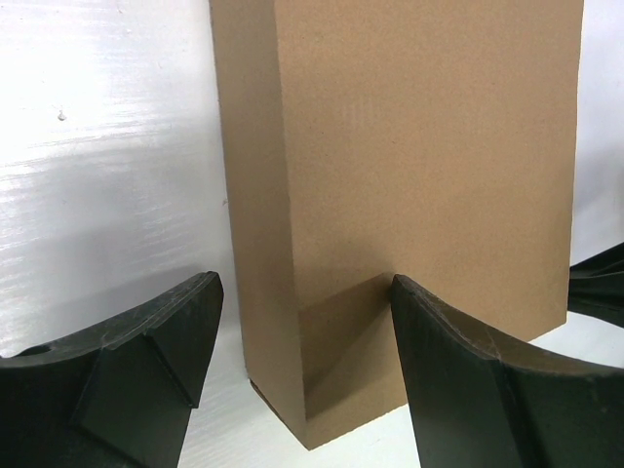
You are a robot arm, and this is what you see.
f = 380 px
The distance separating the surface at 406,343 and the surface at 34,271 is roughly 13.8 cm.
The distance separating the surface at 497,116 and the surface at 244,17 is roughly 11.7 cm.
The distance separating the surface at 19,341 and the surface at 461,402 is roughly 15.6 cm.
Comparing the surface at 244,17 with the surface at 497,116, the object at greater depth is the surface at 497,116.
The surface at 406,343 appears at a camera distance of 12.1 cm.
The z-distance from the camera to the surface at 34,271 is 14.2 cm.
